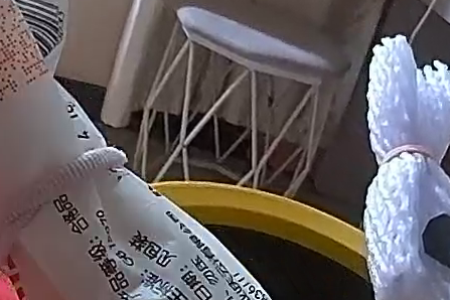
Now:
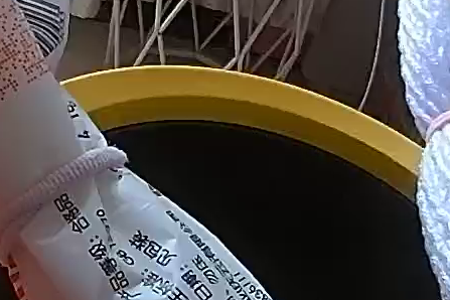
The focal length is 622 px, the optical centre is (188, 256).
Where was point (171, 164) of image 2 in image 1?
hidden
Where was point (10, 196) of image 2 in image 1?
moved
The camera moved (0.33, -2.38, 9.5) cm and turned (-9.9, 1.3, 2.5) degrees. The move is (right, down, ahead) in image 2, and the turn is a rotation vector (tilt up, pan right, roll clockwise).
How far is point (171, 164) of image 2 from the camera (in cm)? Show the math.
In image 1: hidden, so can't triangulate
Estimated depth ~ 31.0 cm
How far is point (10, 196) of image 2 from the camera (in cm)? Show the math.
In image 1: it moved, so can't triangulate
Estimated depth ~ 10.5 cm
